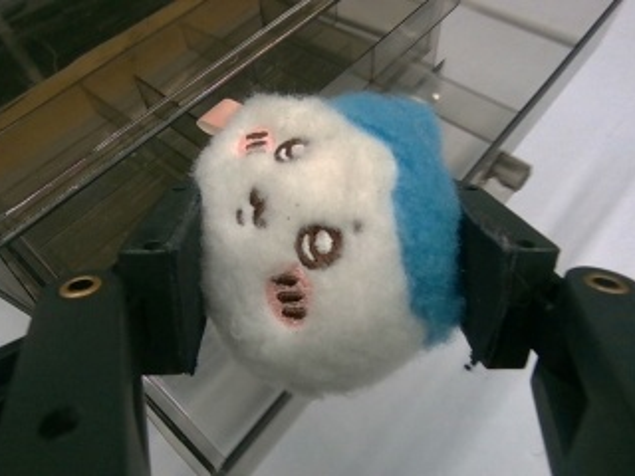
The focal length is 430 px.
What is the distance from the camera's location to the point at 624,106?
26.5 cm

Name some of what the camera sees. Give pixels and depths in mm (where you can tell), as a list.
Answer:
- box (74, 127)
- small white plush toy (328, 254): 75 mm

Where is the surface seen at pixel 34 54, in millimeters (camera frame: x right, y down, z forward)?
(-133, -86, 195)

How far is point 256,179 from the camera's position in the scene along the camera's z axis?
7.9 cm

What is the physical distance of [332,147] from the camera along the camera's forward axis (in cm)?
8.0

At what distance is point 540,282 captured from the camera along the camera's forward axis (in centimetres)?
7.7

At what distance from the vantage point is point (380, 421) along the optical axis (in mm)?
177

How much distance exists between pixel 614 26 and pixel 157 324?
36.7 centimetres

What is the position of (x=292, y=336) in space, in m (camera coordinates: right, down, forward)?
(-0.004, 0.017, 0.076)

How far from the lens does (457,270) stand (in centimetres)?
8.5

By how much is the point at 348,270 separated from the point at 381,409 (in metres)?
0.13

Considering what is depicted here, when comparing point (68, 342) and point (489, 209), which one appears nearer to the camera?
point (68, 342)

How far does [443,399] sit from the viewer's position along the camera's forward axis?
181mm

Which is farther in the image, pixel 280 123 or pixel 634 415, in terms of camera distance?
pixel 280 123

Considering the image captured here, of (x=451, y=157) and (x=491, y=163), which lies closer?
(x=491, y=163)

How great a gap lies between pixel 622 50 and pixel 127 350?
354 millimetres

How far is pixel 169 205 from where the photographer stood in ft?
0.28
